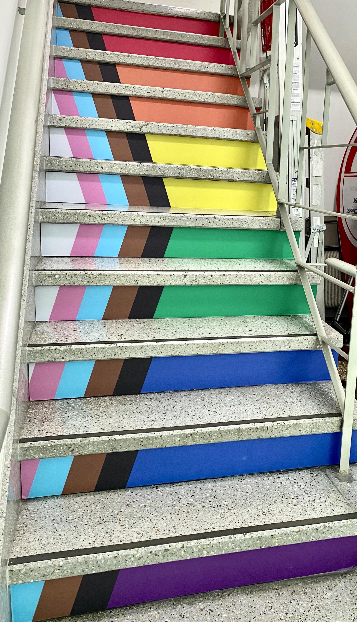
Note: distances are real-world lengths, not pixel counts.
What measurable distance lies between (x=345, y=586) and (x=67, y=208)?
151 centimetres

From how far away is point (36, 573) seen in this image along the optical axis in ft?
3.34

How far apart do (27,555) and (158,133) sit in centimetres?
170

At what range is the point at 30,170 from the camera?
0.99 metres

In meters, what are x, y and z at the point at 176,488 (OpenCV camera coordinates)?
(0.00, 0.51, 1.29)

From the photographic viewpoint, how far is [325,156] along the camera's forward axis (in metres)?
3.57

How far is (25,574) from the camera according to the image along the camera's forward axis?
3.32 feet

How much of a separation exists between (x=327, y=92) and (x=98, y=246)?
0.98 m

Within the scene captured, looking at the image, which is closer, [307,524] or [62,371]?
[307,524]

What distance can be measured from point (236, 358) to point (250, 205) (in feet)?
2.94

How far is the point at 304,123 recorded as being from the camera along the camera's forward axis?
1.69 meters

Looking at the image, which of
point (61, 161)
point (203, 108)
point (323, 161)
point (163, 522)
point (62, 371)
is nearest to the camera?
point (163, 522)

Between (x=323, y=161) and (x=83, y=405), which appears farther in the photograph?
(x=323, y=161)

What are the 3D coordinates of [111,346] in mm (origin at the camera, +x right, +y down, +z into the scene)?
(-205, 108, 1386)

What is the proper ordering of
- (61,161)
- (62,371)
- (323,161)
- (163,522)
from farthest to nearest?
(323,161) > (61,161) > (62,371) > (163,522)

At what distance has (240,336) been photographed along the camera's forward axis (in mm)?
1516

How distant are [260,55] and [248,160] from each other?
100cm

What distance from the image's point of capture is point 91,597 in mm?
1078

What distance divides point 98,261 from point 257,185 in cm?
87

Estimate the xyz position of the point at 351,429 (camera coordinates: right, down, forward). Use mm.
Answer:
(526, 360, 1377)

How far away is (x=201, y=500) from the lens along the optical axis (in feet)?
4.06

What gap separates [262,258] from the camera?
6.30ft

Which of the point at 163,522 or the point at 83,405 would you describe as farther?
the point at 83,405
